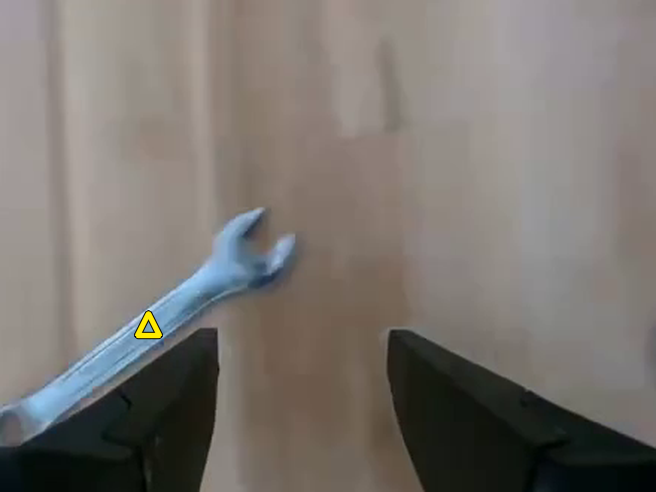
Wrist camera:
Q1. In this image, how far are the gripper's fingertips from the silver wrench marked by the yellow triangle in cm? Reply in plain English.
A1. approx 5.8 cm

